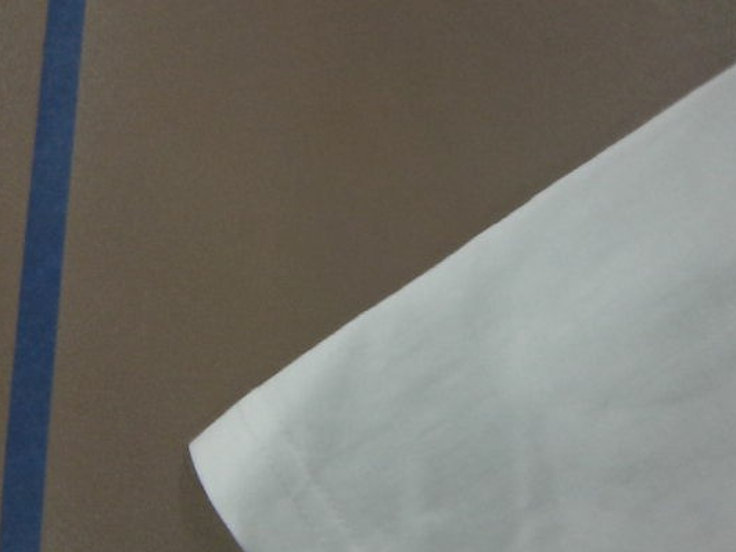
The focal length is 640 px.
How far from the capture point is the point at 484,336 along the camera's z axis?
0.155 m

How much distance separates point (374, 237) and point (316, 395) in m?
0.041

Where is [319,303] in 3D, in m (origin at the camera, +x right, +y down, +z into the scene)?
(-0.012, 0.007, 0.159)

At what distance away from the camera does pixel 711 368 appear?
153mm

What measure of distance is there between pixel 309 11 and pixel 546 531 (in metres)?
0.142

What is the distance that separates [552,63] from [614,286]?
6.0 centimetres

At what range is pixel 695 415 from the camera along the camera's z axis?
0.499ft

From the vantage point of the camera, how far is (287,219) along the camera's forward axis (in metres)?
0.162

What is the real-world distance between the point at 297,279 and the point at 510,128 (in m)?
0.067

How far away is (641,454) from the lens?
0.496 ft

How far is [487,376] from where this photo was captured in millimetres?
154

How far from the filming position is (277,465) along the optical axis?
0.152 meters

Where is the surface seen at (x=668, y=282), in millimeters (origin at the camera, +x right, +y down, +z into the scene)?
(73, 2, 156)

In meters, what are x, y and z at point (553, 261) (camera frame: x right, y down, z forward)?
(0.045, -0.004, 0.158)

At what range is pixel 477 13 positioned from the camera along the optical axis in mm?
169

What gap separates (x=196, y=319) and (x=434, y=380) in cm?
6.0

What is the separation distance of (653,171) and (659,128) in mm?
12

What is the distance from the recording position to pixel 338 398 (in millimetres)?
154
